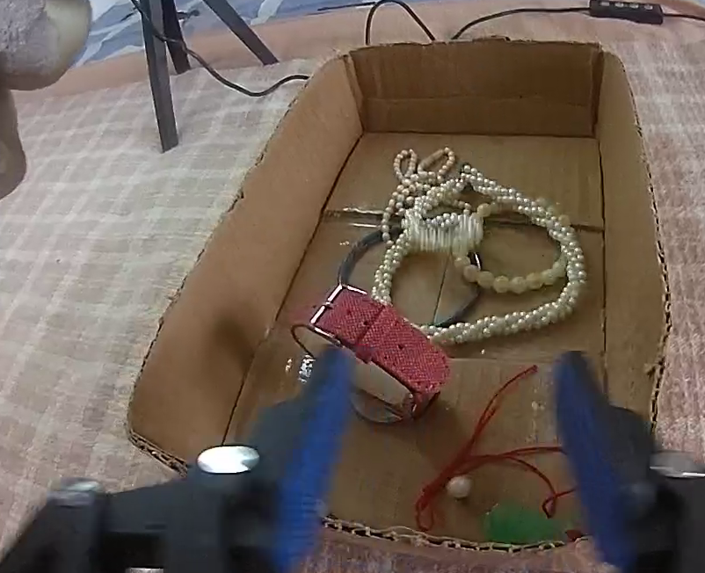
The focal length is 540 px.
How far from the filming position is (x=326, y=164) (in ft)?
1.013

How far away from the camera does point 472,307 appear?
24.4 centimetres

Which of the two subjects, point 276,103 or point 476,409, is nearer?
point 476,409

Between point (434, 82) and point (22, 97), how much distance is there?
0.595 metres

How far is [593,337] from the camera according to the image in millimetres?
217

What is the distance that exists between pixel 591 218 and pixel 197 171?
0.884 ft

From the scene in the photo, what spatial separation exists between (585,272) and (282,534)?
20.6 centimetres

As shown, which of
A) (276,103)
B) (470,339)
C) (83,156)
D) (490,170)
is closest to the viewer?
(470,339)

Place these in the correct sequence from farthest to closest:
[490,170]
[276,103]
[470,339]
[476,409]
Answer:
[276,103], [490,170], [470,339], [476,409]

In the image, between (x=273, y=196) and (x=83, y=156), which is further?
(x=83, y=156)

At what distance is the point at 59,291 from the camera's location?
13.04 inches

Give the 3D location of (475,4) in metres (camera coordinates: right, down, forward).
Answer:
(0.113, -0.272, 0.465)

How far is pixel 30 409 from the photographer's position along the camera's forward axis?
27.3 cm

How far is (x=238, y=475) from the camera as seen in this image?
0.075 metres

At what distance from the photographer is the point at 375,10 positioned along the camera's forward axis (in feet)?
1.617

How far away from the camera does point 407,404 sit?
0.203 metres

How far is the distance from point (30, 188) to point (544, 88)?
44.0cm

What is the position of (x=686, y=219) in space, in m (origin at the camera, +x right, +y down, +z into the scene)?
(0.173, -0.032, 0.242)

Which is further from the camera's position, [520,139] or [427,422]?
[520,139]

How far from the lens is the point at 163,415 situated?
19.3 centimetres

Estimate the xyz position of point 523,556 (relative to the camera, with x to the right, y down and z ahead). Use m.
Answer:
(0.041, 0.073, 0.126)

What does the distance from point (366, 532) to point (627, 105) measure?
0.217 m

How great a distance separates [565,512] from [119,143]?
1.440 ft
